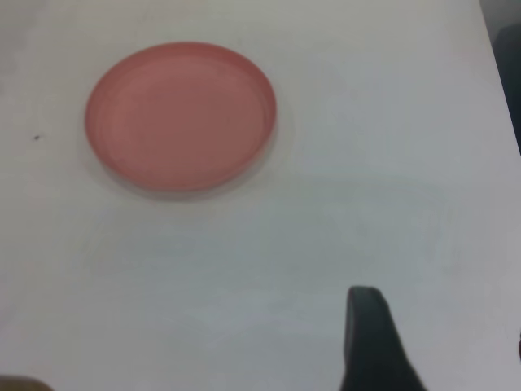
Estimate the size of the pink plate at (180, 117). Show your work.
Real size ≈ 20.5 cm
Opposite edges: (85, 116), (275, 116)
Size in pixels = 275 - 85 = 190 px
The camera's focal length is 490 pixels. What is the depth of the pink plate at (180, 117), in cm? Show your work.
Depth = focal length × real size / size in pixels = 490 × 20.5 / 190 = 52.9 cm
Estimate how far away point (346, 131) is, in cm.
54.3
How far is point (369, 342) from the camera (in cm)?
9.7
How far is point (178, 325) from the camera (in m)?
0.43
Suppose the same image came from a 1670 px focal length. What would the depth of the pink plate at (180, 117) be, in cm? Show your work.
Depth = focal length × real size / size in pixels = 1670 × 20.5 / 190 = 180.2 cm
